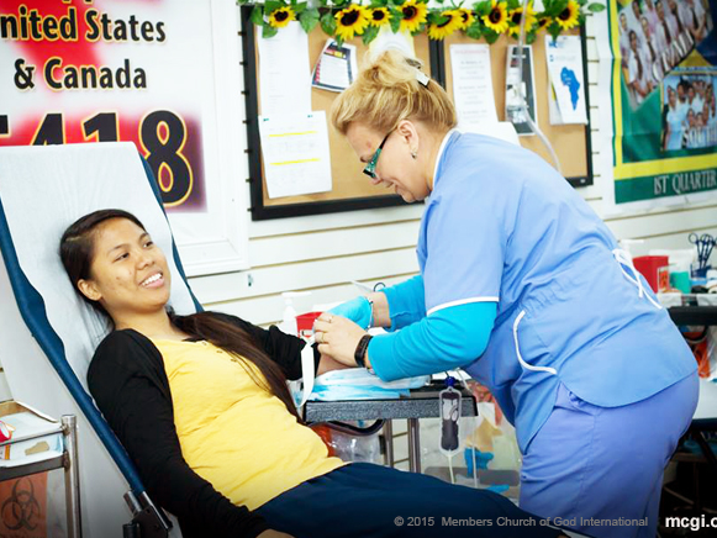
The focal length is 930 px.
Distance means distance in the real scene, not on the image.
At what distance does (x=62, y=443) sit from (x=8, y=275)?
0.49 m

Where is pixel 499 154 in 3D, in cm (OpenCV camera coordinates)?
(28, -23, 187)

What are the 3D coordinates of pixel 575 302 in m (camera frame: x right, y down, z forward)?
(0.42, 0.07, 1.81)

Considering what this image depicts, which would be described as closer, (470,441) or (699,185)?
(470,441)

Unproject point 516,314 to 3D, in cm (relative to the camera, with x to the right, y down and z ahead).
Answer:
(31, 9, 185)

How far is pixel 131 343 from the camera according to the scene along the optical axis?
205 centimetres

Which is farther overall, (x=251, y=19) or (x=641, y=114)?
(x=641, y=114)

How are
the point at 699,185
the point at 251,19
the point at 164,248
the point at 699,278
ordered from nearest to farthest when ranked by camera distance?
the point at 164,248, the point at 251,19, the point at 699,278, the point at 699,185

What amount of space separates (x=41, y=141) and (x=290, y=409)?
3.66 ft

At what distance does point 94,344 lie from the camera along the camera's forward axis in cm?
226

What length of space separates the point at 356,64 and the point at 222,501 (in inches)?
80.4

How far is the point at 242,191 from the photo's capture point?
3.12 metres

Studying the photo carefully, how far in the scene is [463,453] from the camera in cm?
326

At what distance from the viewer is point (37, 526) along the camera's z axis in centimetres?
228

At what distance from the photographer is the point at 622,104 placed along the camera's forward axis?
14.6 feet

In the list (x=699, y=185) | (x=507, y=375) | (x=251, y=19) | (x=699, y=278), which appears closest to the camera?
(x=507, y=375)

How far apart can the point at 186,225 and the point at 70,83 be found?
571 mm

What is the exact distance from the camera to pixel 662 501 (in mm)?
3810

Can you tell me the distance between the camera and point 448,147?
1940 mm

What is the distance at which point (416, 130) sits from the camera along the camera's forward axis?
1952 mm

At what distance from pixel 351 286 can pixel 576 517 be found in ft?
5.90

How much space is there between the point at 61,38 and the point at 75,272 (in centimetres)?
82

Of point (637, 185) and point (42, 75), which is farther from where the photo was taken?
point (637, 185)
